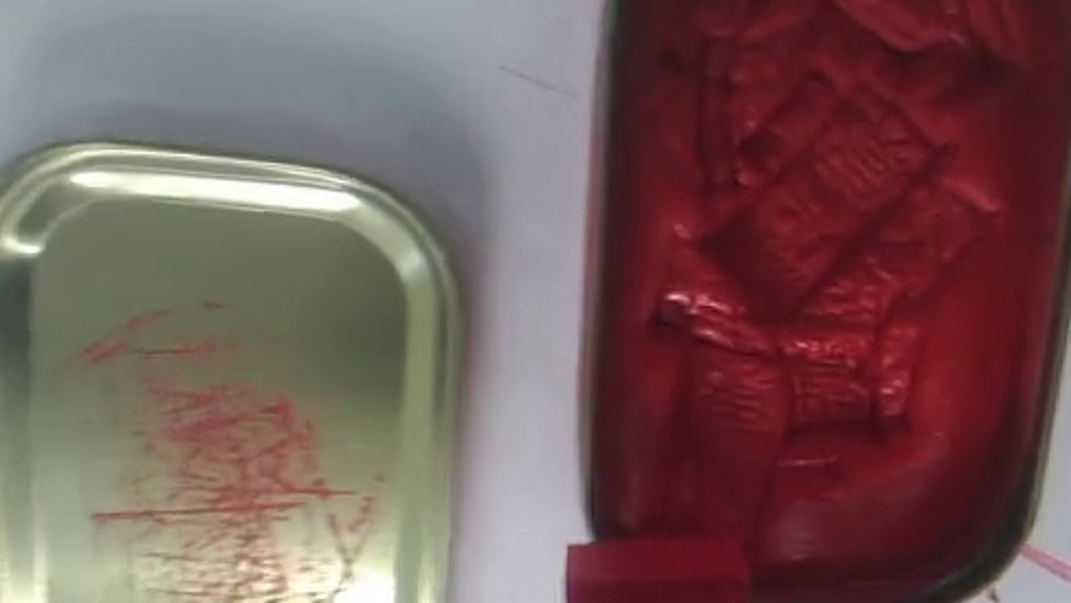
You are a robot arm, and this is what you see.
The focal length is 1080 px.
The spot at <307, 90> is 0 mm above the table.
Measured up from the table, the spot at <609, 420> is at 17 mm.
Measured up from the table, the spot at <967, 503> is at 15 mm.
